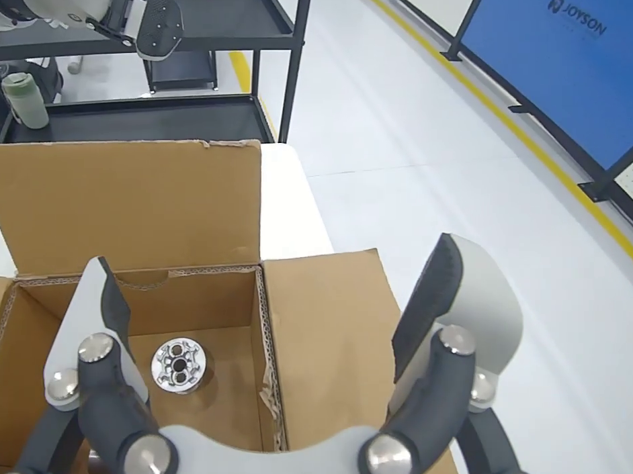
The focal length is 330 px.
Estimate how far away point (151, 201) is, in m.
0.282
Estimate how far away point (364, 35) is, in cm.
239.2
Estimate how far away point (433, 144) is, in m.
1.703
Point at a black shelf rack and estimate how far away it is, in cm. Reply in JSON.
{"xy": [212, 10], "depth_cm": 73.9}
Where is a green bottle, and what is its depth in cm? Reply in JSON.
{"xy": [24, 99], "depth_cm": 86.0}
